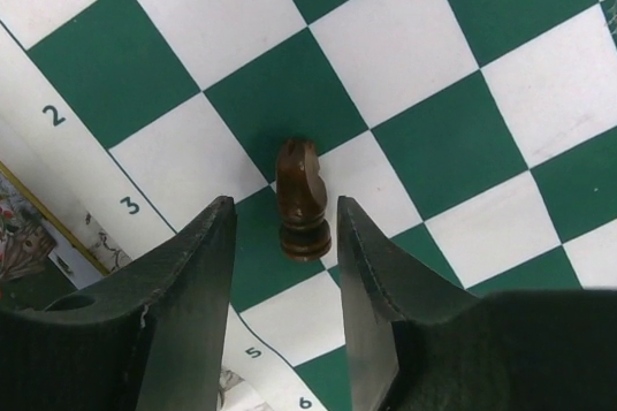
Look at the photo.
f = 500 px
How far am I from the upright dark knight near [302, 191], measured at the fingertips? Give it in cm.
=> 1.1
